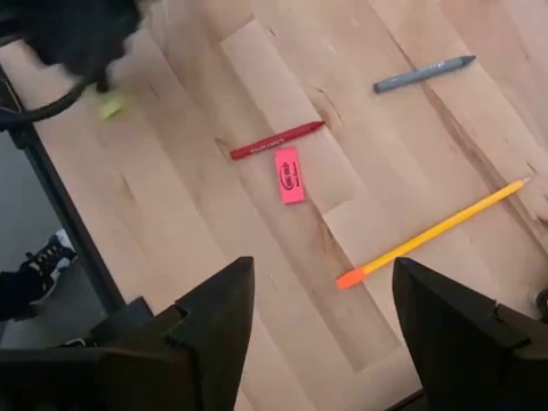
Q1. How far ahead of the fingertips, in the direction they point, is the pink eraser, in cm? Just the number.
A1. 22

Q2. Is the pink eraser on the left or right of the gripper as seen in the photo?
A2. left

